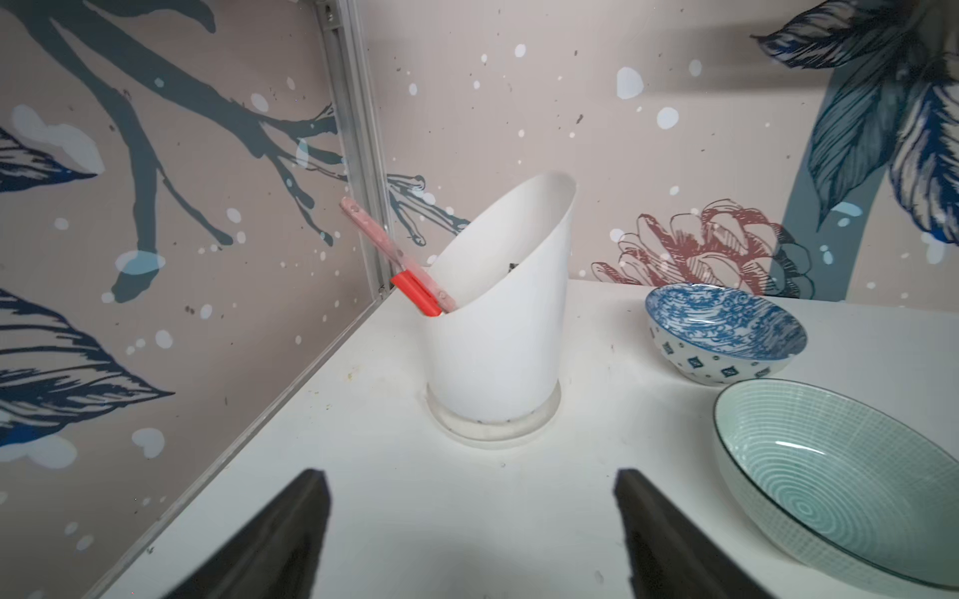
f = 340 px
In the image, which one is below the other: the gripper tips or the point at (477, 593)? the point at (477, 593)
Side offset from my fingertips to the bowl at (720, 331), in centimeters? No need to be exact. 25 centimeters right
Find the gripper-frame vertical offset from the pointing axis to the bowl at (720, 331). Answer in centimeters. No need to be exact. 10 centimeters down
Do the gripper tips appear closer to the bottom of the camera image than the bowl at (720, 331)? yes
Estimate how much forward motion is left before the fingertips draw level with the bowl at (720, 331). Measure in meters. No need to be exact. approximately 0.22 meters
